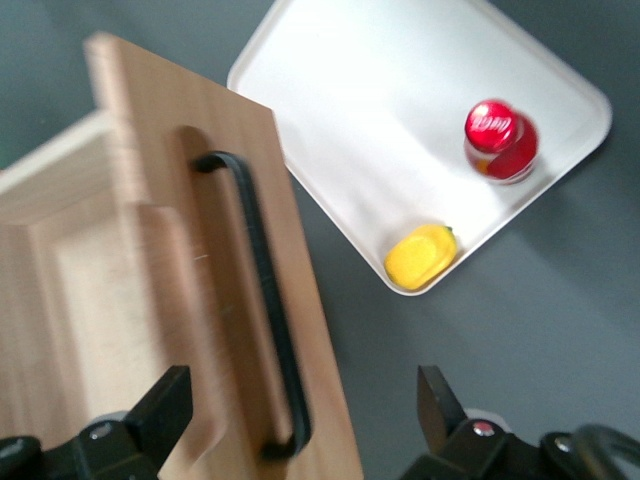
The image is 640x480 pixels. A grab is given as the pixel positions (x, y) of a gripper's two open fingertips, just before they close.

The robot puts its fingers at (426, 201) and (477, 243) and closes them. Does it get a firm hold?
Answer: No

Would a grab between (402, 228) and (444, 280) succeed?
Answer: Yes

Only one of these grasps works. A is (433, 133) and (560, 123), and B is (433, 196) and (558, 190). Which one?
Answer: A

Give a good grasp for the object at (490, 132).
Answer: [[495, 78], [513, 186]]

